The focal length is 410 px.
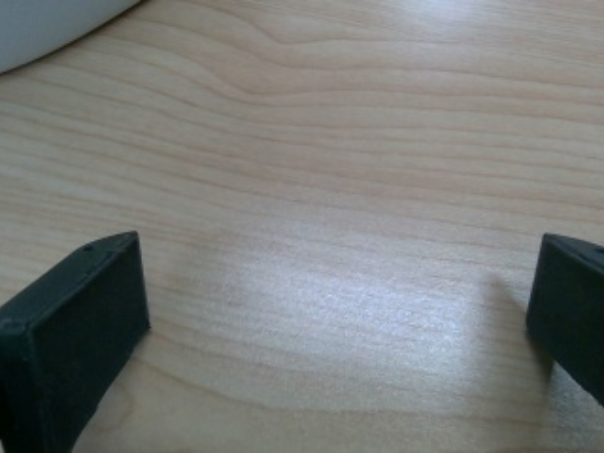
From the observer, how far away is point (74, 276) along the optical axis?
0.07 meters

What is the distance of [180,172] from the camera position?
117mm

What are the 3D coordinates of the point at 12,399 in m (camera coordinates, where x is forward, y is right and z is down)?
(0.056, -0.040, 0.024)

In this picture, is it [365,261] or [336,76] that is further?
[336,76]

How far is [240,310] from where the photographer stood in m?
0.10

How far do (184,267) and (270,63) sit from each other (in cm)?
7.4

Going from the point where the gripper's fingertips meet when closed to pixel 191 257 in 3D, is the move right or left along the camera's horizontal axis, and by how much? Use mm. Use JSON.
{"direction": "left", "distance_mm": 36}

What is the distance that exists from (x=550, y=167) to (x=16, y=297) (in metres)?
0.13

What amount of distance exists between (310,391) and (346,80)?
0.09 metres

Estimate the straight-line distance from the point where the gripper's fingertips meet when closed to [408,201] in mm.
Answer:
25

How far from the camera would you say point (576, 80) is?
0.435 ft

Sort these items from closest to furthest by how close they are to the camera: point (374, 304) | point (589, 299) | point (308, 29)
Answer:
point (589, 299) → point (374, 304) → point (308, 29)

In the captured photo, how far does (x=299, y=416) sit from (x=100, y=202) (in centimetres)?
7.6

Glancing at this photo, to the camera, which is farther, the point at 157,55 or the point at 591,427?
the point at 157,55

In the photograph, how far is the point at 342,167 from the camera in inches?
4.62

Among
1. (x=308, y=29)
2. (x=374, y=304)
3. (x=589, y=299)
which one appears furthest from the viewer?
(x=308, y=29)

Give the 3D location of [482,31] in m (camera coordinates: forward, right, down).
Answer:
(0.142, 0.063, -0.068)

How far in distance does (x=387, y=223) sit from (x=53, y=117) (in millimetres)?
106

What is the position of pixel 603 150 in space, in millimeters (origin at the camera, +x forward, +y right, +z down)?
(121, 89, -23)

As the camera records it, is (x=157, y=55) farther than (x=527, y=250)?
Yes

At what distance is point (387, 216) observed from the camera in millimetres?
110

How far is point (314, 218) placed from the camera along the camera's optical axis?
0.11 metres

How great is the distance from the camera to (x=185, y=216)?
0.362ft

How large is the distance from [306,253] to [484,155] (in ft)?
0.20

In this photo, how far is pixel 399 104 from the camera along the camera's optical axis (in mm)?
128

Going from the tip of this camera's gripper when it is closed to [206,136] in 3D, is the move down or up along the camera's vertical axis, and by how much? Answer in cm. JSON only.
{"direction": "up", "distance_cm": 3.3}

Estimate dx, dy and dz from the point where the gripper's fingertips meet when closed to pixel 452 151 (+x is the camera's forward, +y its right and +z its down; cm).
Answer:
(0.8, 3.6, -2.8)
